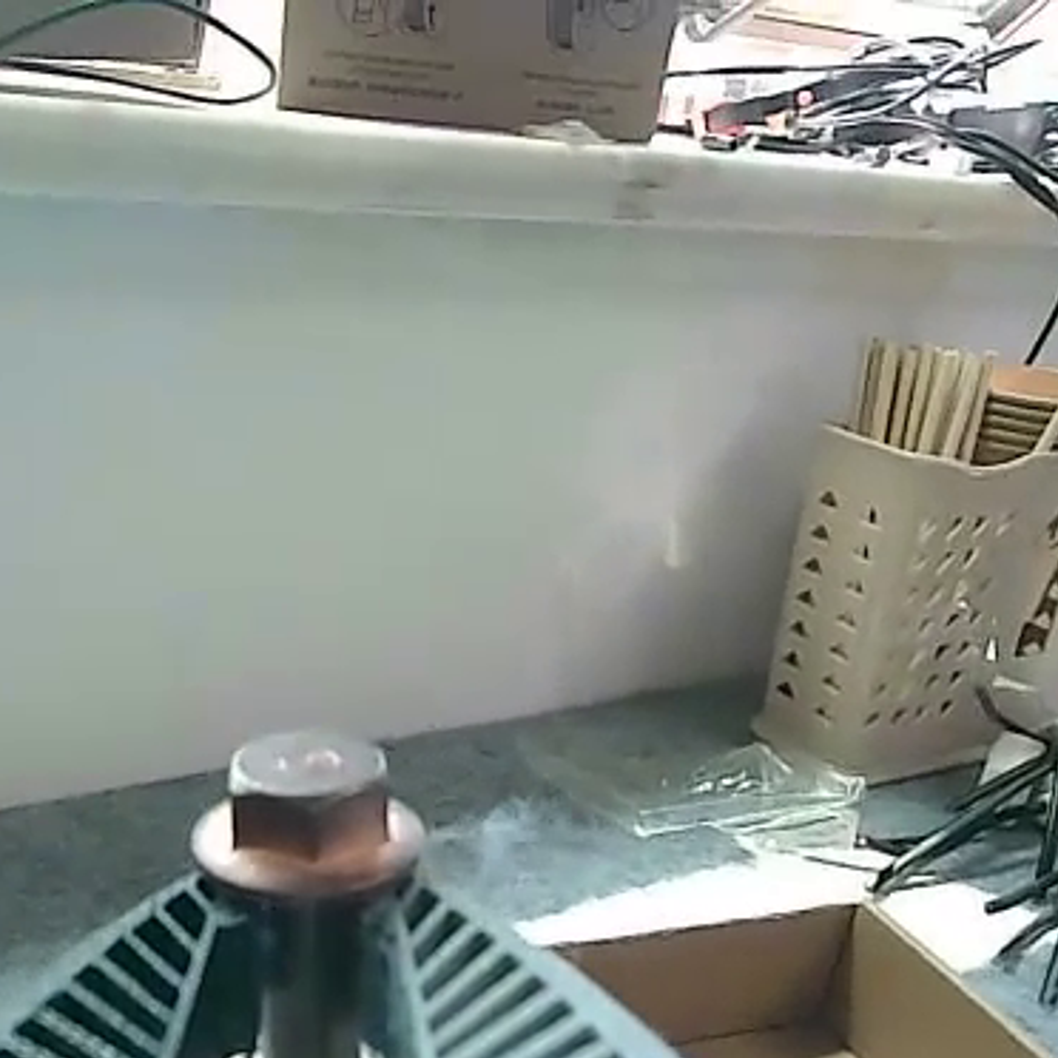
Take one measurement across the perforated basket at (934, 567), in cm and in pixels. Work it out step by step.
Real span ≈ 15.0 cm
Edge pixels: (894, 776), (974, 468)
Span in pixels = √((974 − 894)² + (776 − 468)²) = 318 px
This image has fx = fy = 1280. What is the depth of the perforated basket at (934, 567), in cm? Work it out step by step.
Distance from the camera = focal length × real span / span in pixels = 1280 × 15.0 / 318 = 60.4 cm
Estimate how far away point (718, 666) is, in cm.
69.8
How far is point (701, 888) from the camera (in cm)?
51.3
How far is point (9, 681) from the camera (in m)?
0.503
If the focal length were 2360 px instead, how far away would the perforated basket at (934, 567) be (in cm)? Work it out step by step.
Distance from the camera = focal length × real span / span in pixels = 2360 × 15.0 / 318 = 111.3 cm
